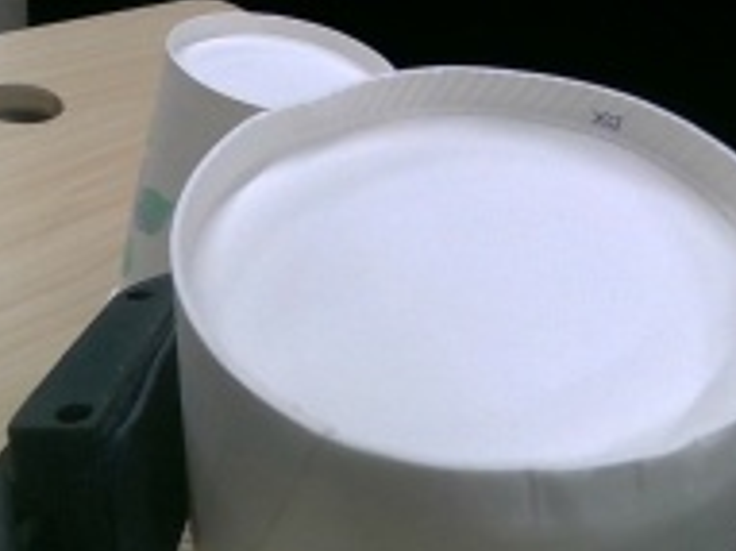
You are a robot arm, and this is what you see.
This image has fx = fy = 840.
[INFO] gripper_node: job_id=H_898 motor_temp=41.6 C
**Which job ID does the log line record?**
The log line records job ID H_898.

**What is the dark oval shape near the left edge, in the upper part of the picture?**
It is a hole in the light wooden surface.

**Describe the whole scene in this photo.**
Two white paper cups fill much of the view, a large one in front and another behind it with a green mark on its side. A dark gripper part is beside the front cup at the lower left. Light wood is visible on the left, and the background at the upper right is black.

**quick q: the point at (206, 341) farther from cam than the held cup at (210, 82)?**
no

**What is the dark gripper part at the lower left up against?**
It is up against the side of a large white paper cup.

